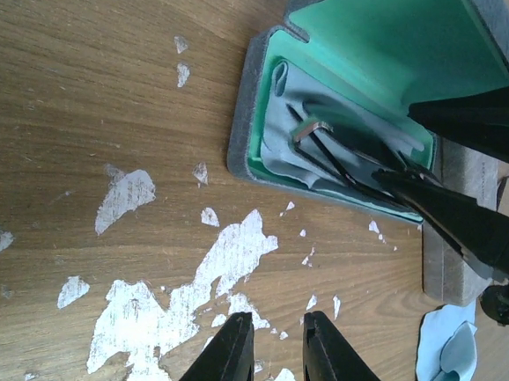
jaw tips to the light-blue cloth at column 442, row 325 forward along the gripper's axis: 174 millimeters.
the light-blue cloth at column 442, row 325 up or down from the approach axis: Down.
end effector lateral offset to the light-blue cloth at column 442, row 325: Right: 156 millimeters.
